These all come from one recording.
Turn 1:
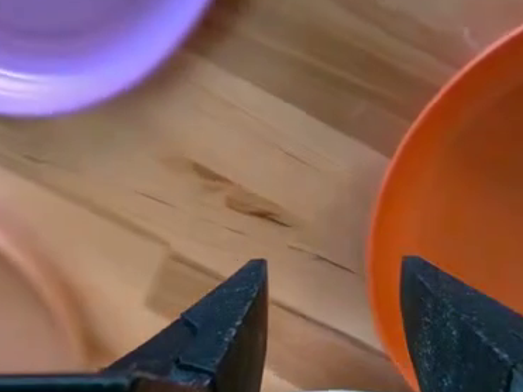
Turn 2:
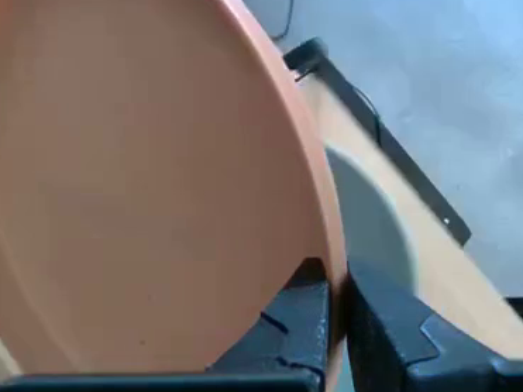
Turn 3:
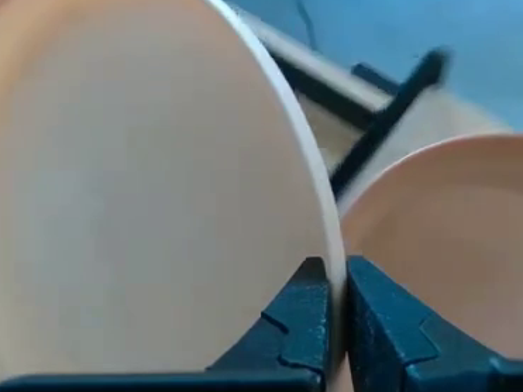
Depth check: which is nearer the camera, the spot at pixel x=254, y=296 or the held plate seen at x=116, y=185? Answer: the spot at pixel x=254, y=296
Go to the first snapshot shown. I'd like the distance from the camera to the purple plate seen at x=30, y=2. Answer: approx. 20.4 centimeters
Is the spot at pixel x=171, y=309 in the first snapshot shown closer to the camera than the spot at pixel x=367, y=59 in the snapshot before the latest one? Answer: yes
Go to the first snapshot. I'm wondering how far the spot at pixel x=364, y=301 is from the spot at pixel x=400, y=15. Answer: approx. 12.9 centimeters
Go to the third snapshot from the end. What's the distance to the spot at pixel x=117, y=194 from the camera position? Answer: approx. 22.8 centimeters
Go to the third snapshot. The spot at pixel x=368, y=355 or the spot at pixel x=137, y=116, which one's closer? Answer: the spot at pixel x=368, y=355
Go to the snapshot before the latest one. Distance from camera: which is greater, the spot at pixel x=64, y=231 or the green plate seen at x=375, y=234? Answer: the green plate seen at x=375, y=234
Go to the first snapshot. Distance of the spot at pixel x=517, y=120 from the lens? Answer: approx. 17.5 centimeters
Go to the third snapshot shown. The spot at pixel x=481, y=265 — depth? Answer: approx. 22.6 centimeters
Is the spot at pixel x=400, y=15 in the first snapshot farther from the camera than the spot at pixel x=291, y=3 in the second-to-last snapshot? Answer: no
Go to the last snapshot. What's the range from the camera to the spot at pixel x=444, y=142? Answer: approx. 21.6 centimeters
